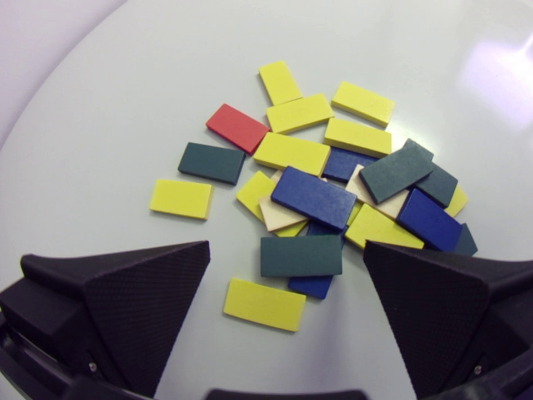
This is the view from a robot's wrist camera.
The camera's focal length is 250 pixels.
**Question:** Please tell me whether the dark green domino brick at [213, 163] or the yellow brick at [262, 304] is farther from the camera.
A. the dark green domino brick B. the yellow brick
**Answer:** A.

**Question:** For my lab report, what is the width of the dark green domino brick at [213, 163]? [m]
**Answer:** 0.021m

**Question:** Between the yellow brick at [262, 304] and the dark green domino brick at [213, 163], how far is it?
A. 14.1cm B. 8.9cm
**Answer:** B.

